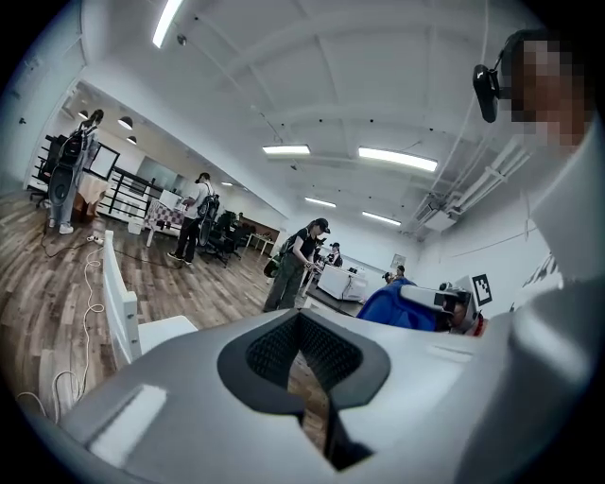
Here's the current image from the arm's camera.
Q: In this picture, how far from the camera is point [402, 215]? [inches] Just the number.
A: 162.8
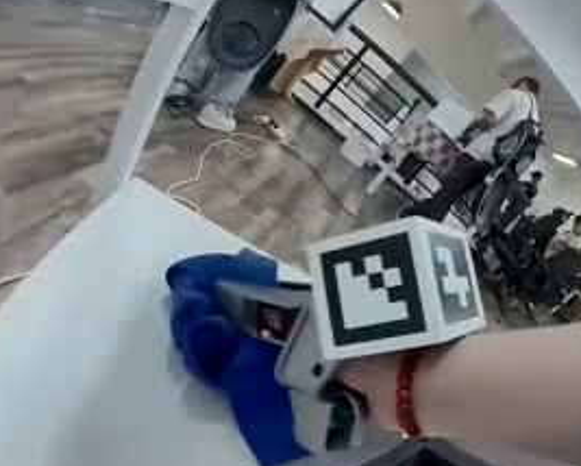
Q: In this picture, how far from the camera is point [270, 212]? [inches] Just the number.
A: 57.9
